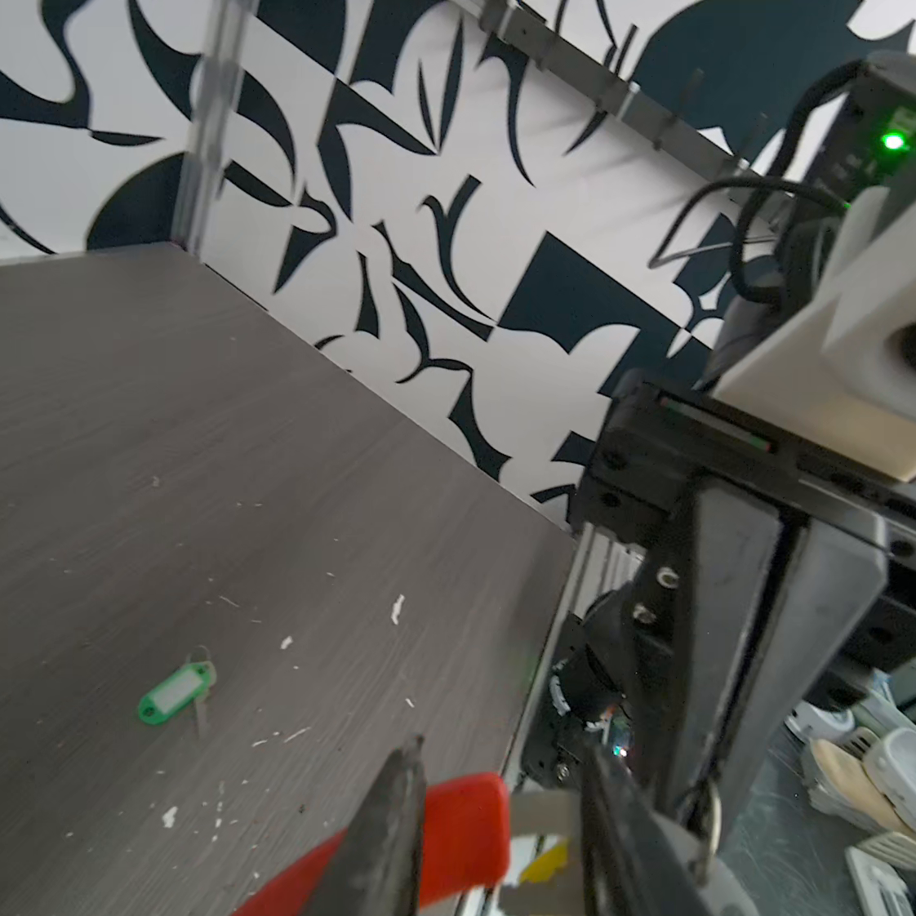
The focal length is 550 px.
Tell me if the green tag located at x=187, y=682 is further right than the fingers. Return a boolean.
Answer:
false
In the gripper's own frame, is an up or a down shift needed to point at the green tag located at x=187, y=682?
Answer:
down
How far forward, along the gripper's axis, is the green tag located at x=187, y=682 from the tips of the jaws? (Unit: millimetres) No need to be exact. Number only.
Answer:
228
